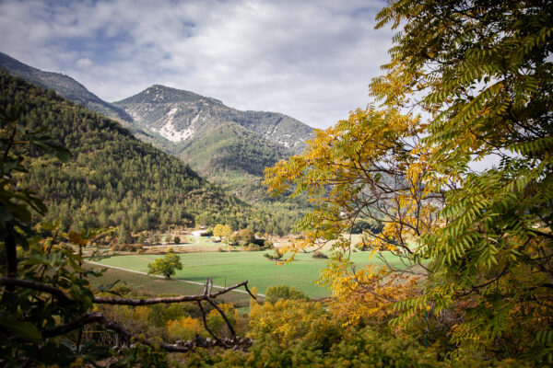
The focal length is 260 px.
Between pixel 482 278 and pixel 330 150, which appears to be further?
pixel 482 278

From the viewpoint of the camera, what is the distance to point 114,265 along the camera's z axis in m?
61.7

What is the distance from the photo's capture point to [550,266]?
4426 millimetres

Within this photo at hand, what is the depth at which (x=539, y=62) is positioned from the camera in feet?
13.0

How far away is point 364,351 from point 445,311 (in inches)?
308

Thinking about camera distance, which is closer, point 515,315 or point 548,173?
point 548,173

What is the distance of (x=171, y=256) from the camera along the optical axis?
55.5 metres

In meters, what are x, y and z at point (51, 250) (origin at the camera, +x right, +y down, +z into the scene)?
(-1.58, 0.47, 1.82)

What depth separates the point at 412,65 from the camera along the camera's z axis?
5055 millimetres

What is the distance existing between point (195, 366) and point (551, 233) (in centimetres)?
480

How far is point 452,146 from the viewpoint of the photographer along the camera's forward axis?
12.9 ft

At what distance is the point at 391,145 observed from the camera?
20.9 ft

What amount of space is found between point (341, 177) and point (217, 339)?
5137 mm

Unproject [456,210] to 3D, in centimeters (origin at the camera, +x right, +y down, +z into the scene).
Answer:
(216, 32, 313)

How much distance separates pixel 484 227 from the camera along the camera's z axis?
303 cm

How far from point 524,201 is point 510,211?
23 cm

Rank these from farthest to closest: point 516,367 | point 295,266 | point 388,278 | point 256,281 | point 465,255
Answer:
point 295,266
point 256,281
point 388,278
point 465,255
point 516,367

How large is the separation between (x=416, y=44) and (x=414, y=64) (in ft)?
1.29

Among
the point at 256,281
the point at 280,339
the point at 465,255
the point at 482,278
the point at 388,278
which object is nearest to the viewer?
the point at 465,255

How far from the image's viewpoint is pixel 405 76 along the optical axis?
5609mm

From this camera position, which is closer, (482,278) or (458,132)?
(458,132)

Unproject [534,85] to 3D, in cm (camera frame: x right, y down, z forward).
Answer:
(306, -118, 309)

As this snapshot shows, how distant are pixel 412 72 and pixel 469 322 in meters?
4.51
